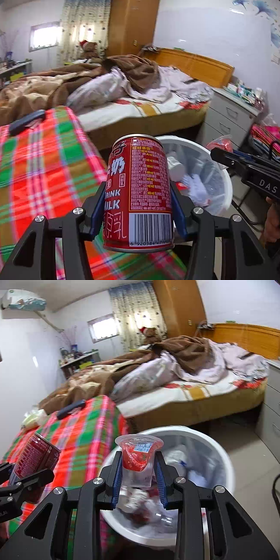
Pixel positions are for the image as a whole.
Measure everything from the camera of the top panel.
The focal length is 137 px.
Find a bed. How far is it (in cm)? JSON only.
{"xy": [140, 108], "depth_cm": 75.1}
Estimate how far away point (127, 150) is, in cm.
10.4
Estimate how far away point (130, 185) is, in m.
0.09
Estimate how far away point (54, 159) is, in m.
0.25
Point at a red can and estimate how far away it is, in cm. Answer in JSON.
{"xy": [139, 193], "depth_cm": 8.4}
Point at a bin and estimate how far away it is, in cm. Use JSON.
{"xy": [225, 177], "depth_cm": 26.8}
